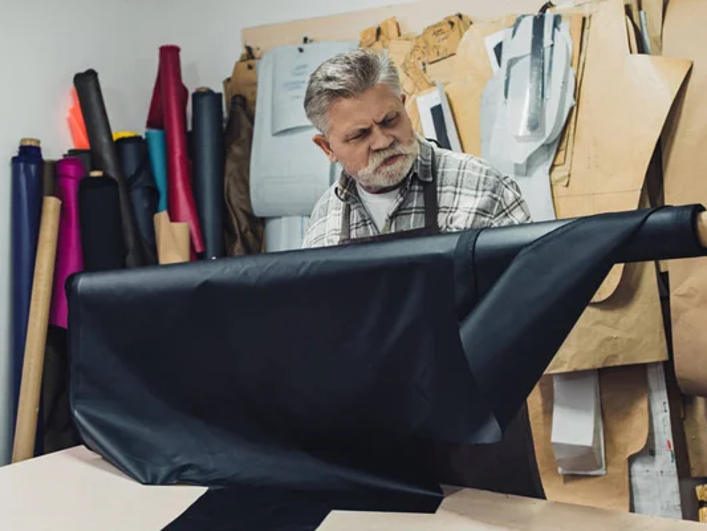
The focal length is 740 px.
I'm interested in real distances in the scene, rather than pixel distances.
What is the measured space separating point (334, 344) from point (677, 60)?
155 cm

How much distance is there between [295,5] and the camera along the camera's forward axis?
2833 mm

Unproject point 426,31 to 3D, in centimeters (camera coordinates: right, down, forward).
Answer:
(25, -79, 251)

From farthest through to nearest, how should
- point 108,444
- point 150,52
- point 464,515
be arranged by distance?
point 150,52, point 108,444, point 464,515

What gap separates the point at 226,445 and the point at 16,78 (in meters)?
1.95

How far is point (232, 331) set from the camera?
3.39 feet

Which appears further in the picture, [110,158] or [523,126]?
[110,158]

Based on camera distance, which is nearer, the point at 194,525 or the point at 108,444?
the point at 194,525

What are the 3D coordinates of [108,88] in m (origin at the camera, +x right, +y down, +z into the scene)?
(-0.95, -0.68, 2.89)

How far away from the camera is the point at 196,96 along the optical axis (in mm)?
2738

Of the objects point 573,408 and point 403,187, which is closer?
point 403,187

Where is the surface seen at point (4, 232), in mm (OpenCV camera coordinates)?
(-1136, -106, 2444)

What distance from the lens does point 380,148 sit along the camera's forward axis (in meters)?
1.57

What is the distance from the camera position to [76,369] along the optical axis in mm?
1206

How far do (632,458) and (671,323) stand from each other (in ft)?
1.32

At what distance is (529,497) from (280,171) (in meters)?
1.84

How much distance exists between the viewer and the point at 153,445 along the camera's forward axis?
3.66ft

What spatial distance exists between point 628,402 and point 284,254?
1463mm

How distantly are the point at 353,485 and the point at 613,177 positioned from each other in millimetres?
1435

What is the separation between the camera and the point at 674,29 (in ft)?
6.78

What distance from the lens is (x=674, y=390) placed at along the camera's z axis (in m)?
2.11

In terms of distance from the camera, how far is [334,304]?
94 cm

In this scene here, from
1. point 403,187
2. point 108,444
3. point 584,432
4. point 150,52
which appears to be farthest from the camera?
point 150,52
